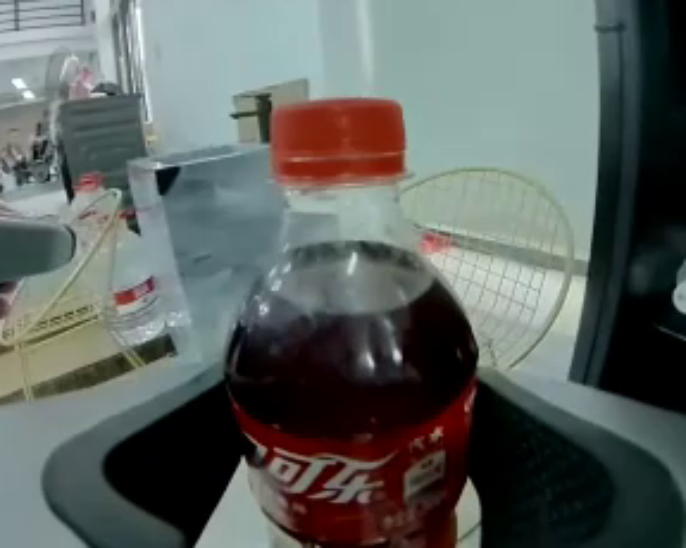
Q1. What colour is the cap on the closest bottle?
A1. Red

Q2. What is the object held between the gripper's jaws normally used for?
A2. Holding a drink

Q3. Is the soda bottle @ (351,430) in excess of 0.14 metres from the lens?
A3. No

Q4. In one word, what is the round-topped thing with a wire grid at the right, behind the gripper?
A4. Racket

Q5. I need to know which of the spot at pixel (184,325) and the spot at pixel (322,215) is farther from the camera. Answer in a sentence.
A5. The spot at pixel (184,325) is further away.

